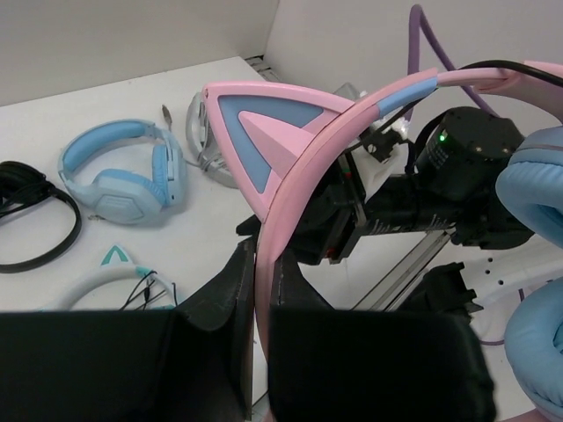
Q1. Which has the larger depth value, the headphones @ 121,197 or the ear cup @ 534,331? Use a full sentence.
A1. Comparing the ear cup @ 534,331 and the headphones @ 121,197, the more distant object is the headphones.

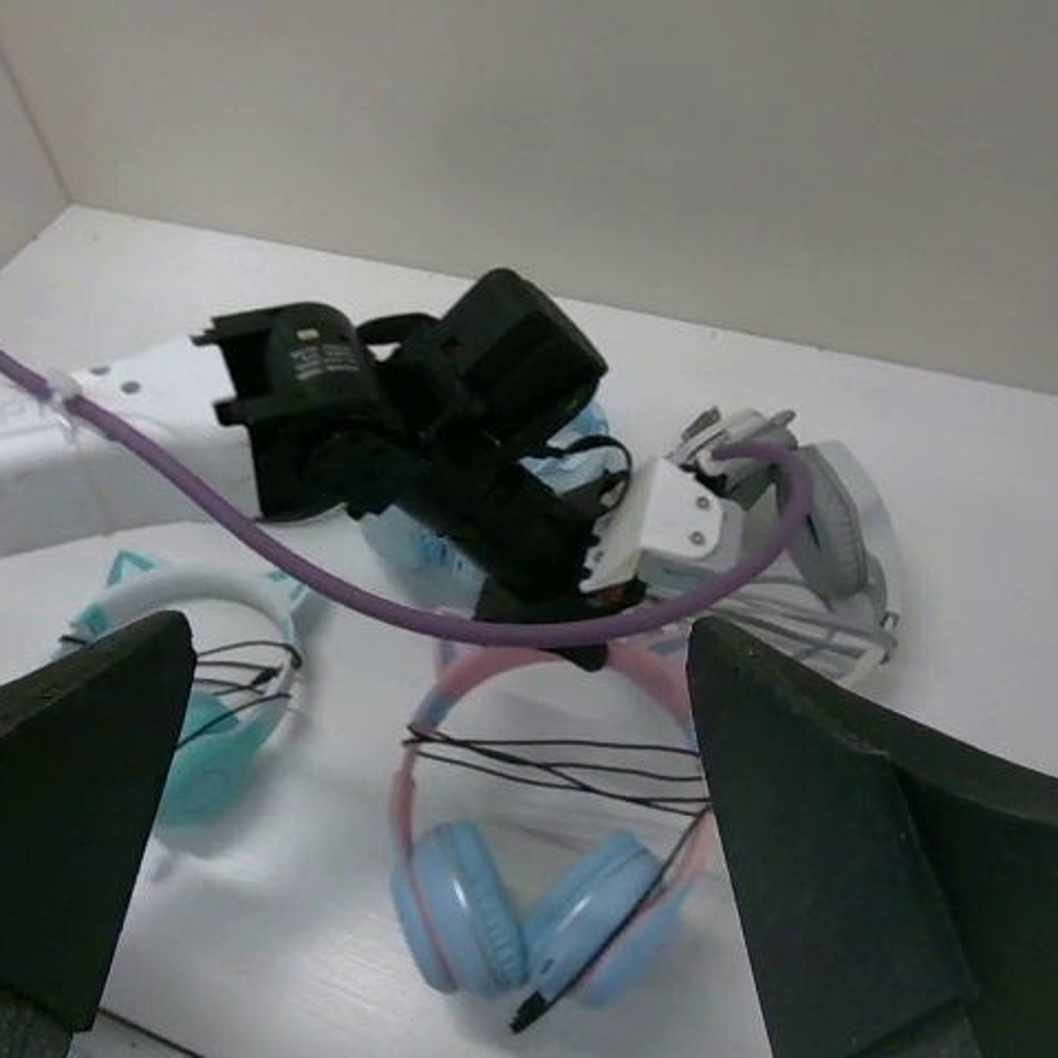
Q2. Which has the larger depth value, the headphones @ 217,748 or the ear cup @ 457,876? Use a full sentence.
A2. Comparing the ear cup @ 457,876 and the headphones @ 217,748, the more distant object is the headphones.

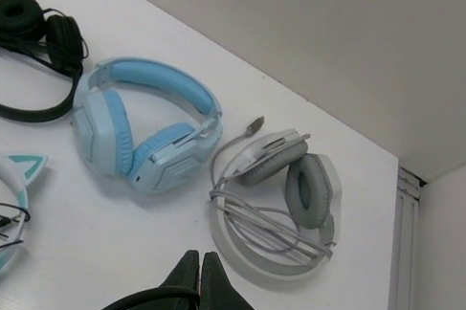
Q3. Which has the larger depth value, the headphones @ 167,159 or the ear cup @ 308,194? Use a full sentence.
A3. Comparing the ear cup @ 308,194 and the headphones @ 167,159, the more distant object is the ear cup.

